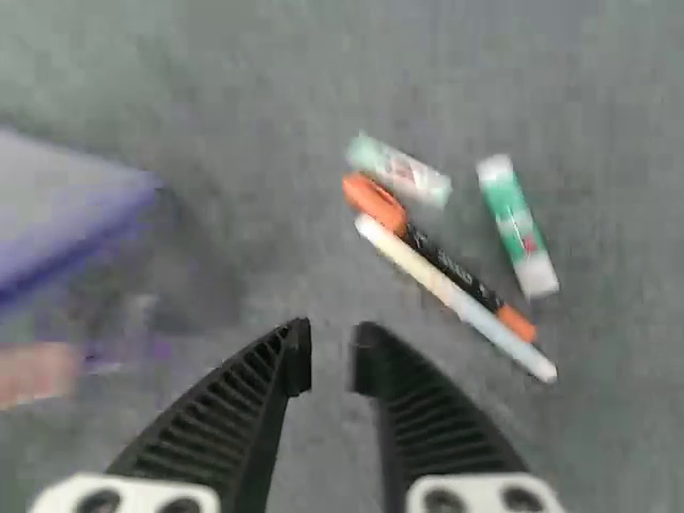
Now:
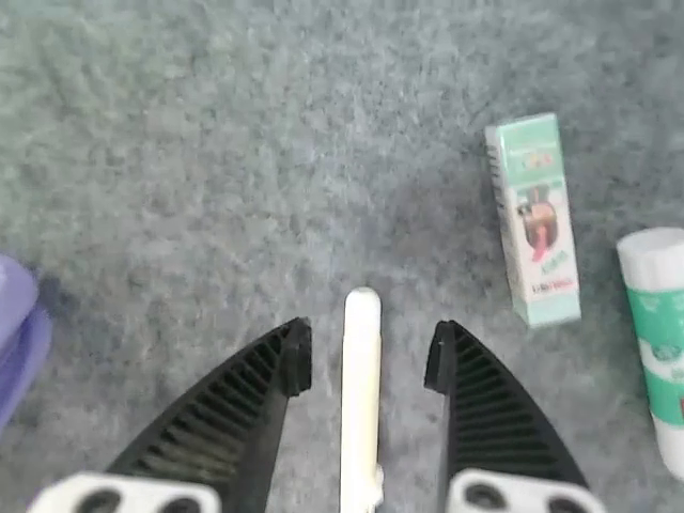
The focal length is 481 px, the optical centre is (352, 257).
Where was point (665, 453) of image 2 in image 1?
[527, 281]
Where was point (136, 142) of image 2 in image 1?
[222, 111]
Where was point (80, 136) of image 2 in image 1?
[192, 107]
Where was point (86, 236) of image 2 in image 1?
[189, 159]
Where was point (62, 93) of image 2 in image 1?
[185, 86]
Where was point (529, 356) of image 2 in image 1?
[442, 230]
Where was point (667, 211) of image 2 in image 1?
[505, 150]
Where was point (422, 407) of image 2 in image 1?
[382, 262]
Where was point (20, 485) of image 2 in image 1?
[121, 319]
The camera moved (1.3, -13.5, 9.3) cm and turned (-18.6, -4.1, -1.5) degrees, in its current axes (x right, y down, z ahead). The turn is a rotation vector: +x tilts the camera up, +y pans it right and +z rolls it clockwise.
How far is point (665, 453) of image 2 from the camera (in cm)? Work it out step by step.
In image 1: (527, 281)
Lens distortion: small
With the camera's turn undone = (527, 281) rotated by (18.6, 4.1, 1.5) degrees = (576, 125)
Disparity in y = 125 - 453 = -328 px
Pixels from centre = 125 - 257 = -132 px
Depth = (focal length · move down - pixels from centre · move ahead) / disparity = (481 · (-13.5) - (-132) · 9.3) / (-328) = (-6493.5 - (-1227.6)) / (-328) = -5265.9 / (-328) = 16.1 cm
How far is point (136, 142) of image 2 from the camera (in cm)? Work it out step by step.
In image 1: (222, 111)
Lens distortion: small
With the camera's turn undone = (222, 111) rotated by (18.6, 4.1, 1.5) degrees = (246, -85)
Disparity in y = -85 - 142 = -227 px
Pixels from centre = -85 - 257 = -342 px
Depth = (focal length · move down - pixels from centre · move ahead) / disparity = (481 · (-13.5) - (-342) · 9.3) / (-227) = (-6493.5 - (-3180.6)) / (-227) = -3312.9 / (-227) = 14.6 cm
